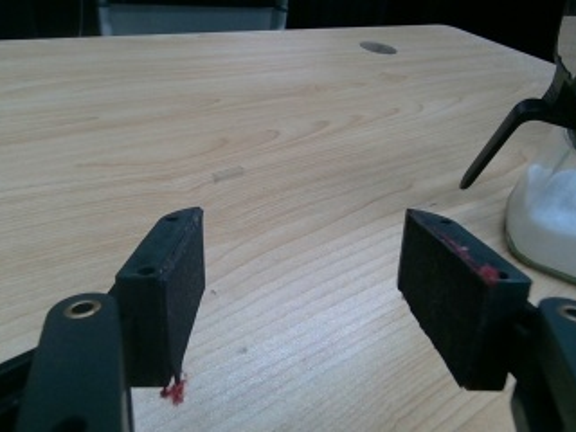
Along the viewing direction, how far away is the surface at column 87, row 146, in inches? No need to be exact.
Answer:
9 inches.
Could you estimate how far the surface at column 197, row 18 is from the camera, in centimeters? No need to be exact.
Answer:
Depth: 149 centimeters.
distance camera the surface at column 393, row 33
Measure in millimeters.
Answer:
Looks like 593 millimeters.
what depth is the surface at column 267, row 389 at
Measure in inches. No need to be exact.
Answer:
Looks like 6 inches.
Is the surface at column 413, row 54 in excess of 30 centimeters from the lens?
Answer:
Yes.
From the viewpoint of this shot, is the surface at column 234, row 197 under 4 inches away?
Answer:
No.
